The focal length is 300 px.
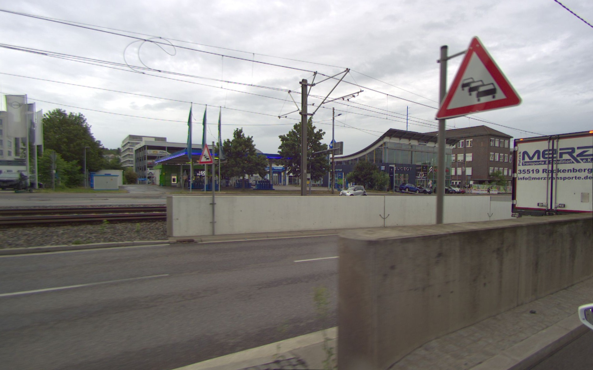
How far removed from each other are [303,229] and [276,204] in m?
1.51

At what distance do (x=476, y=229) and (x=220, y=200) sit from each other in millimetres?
12204

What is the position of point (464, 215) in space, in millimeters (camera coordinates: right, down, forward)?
(10723, 1736, 19647)

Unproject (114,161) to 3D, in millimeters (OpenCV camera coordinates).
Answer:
(-38165, -5209, 62885)

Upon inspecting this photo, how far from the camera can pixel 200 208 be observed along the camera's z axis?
10830 mm

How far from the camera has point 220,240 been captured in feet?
36.9

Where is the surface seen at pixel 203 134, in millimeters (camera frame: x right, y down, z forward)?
(-11232, -6049, 36093)

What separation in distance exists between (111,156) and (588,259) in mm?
82560

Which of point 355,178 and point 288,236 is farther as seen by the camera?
point 355,178

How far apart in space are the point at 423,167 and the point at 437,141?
771cm

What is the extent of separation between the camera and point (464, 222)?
17941 millimetres

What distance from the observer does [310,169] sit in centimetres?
4381

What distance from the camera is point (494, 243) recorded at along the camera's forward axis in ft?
10.2

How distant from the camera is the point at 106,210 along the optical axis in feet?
46.0

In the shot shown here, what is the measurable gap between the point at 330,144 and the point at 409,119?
136 ft

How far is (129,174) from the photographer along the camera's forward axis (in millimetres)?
79774

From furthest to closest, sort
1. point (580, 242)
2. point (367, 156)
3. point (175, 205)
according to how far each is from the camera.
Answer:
point (367, 156) → point (175, 205) → point (580, 242)

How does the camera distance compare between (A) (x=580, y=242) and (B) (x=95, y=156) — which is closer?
(A) (x=580, y=242)

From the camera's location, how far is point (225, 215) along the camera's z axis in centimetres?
1134

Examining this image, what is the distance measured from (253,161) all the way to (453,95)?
37224mm

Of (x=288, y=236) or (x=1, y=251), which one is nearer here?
(x=1, y=251)

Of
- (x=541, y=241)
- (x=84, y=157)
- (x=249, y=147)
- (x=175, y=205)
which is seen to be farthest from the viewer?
(x=84, y=157)

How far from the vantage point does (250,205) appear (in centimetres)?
1185
